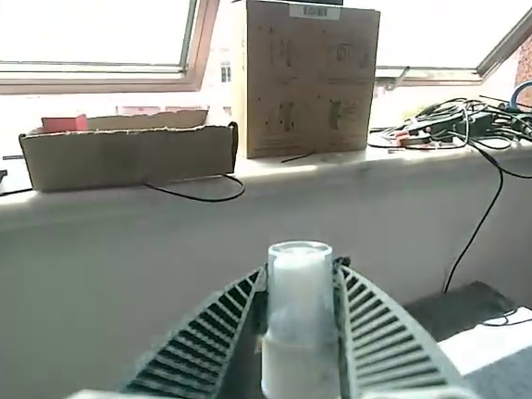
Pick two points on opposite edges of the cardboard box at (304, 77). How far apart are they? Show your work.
True size ≈ 18.5 cm
Edges: (233, 77), (373, 77)
Size in pixels = 373 - 233 = 140 px
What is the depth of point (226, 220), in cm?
48.9
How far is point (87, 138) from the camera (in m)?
0.349
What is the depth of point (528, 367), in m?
0.550
